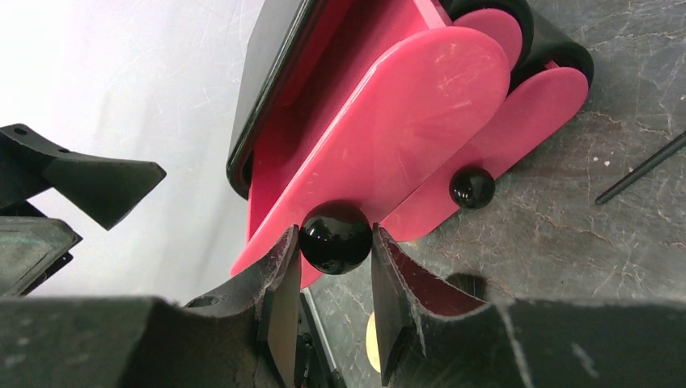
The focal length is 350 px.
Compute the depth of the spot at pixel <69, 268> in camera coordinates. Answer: It's about 60.4 centimetres away.
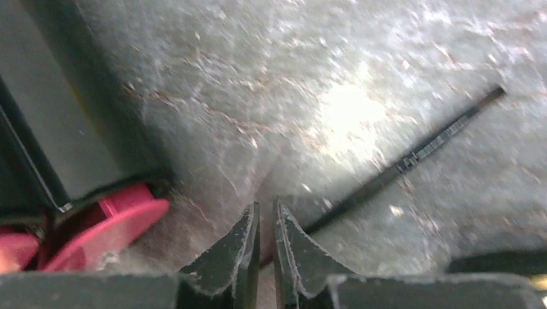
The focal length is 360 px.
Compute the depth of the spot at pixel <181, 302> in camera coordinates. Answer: It's about 3.8 centimetres away.
